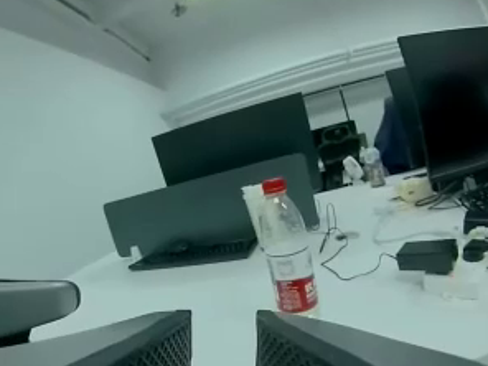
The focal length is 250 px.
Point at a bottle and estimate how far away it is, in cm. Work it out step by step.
Position in the image: (284, 234)
Opposite edges: (266, 253), (308, 243)
Size in the image = sqrt((308 - 266)^2 + (253 - 243)^2) = 43 px
True size ≈ 5.8 cm
Depth = focal length * true size / size in the image = 250 * 5.8 / 43 = 33.7 cm
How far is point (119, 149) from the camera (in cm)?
238.0
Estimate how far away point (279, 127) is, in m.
0.878
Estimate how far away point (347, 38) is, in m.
2.837
